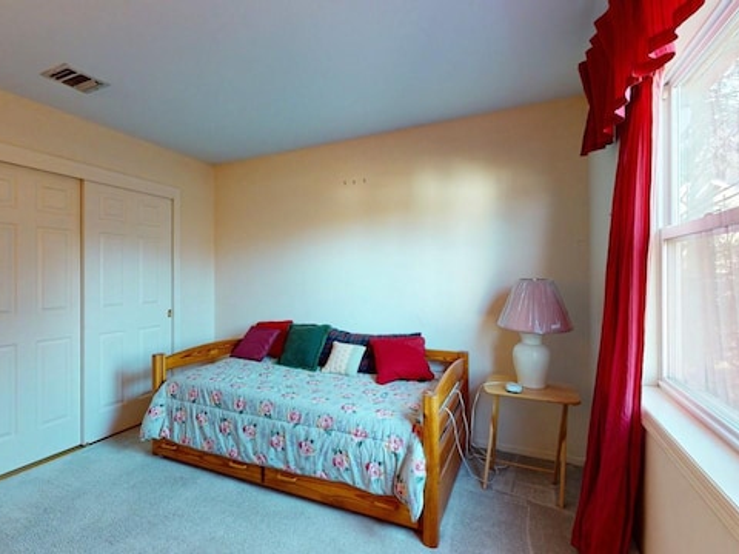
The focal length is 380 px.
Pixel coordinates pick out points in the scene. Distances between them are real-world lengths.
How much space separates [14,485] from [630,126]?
12.5ft

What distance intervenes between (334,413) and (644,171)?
70.8 inches

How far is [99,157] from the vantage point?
282cm

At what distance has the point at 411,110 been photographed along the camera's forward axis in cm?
272

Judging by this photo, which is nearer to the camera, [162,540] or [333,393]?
[162,540]

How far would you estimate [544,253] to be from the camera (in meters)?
2.71

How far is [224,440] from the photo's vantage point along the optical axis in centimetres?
232

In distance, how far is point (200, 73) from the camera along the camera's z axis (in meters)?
2.12

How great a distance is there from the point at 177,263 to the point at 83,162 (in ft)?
3.67

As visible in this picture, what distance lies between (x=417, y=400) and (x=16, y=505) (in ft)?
7.80

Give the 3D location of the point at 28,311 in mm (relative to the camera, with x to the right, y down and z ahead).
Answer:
(-2356, 240, 2437)

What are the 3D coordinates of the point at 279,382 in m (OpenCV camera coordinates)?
(-0.62, 0.72, 2.52)

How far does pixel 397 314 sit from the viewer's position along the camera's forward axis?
10.2 ft

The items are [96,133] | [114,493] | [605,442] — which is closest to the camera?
[605,442]

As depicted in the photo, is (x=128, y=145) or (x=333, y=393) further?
(x=128, y=145)

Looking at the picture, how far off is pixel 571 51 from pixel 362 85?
1151 mm

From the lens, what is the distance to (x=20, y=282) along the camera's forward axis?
2391 mm

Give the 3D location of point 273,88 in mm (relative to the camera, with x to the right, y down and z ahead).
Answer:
(-611, -1181, 2321)

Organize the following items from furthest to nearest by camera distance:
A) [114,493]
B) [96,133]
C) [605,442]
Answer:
[96,133], [114,493], [605,442]

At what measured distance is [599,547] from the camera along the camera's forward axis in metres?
1.57

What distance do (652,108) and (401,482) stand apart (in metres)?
1.93

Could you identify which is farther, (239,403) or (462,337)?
(462,337)

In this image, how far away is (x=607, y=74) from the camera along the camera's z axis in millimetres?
1697
